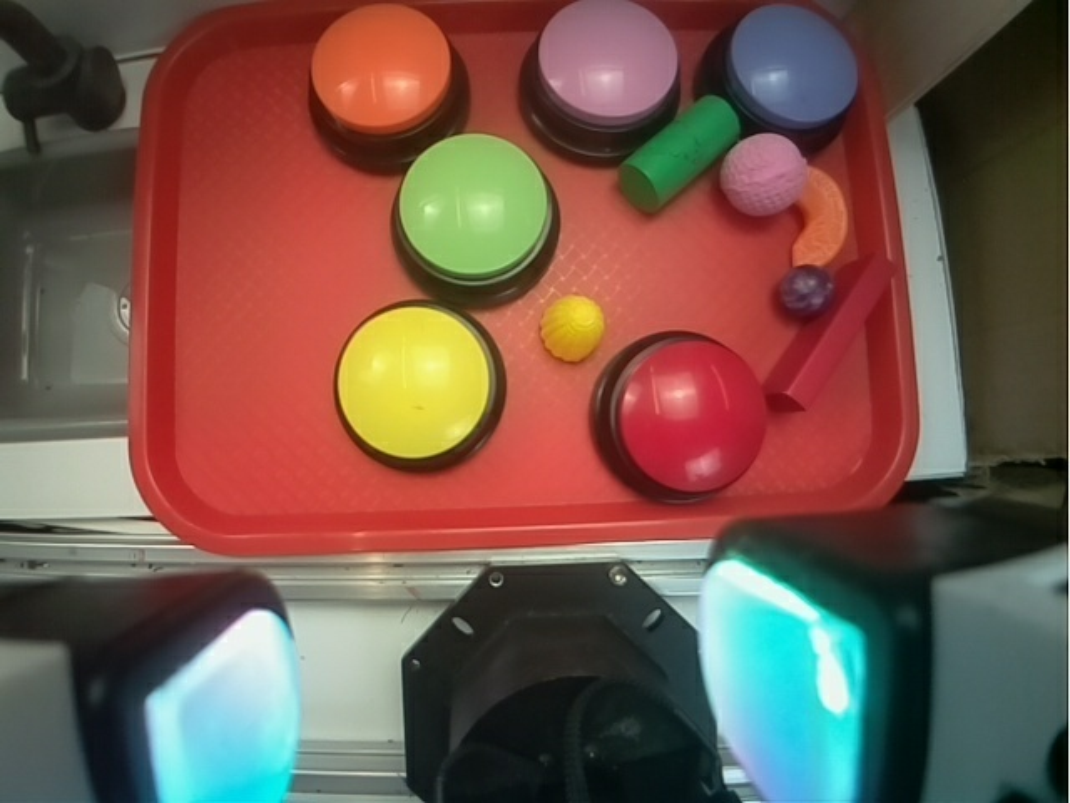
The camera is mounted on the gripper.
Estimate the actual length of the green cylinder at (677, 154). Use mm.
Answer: around 68 mm
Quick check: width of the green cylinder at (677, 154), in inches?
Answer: around 1.1 in
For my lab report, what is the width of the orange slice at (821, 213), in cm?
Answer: around 2.4 cm
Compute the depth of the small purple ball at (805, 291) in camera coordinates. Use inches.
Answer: around 10.8 in
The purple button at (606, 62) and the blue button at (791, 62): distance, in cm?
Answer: around 9.5 cm
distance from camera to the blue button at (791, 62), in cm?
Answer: around 26.4 cm
